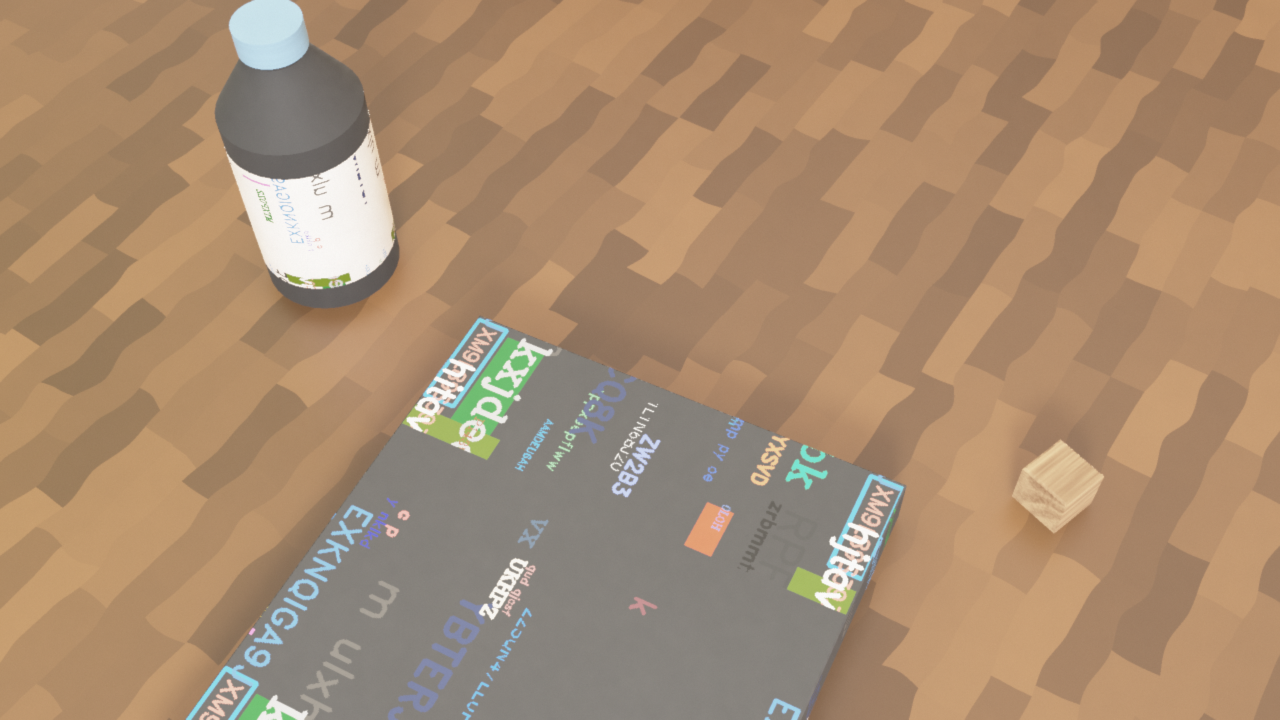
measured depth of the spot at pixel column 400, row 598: 54 centimetres
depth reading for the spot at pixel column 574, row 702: 51 centimetres
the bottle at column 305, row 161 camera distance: 59 centimetres
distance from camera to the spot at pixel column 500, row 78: 76 centimetres
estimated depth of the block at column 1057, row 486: 57 centimetres
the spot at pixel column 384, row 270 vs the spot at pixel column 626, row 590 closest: The spot at pixel column 626, row 590
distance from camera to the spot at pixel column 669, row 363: 64 centimetres
